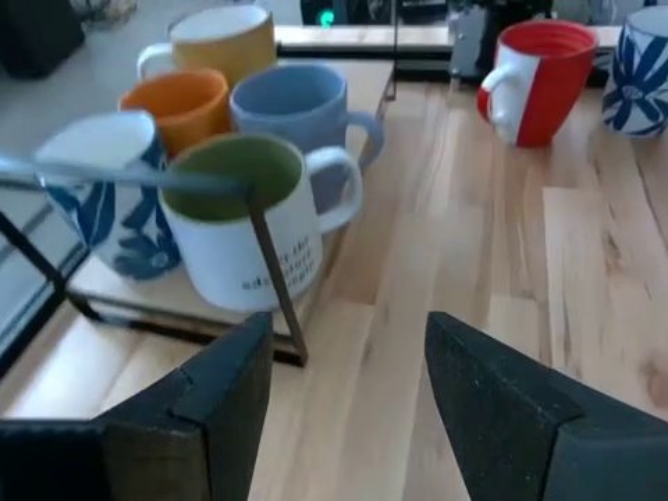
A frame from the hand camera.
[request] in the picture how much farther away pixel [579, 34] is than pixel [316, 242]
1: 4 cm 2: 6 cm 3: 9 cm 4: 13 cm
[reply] 4
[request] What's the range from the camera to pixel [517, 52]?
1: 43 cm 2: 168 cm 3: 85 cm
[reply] 1
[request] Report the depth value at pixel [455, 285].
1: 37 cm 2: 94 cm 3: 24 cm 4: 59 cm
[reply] 1
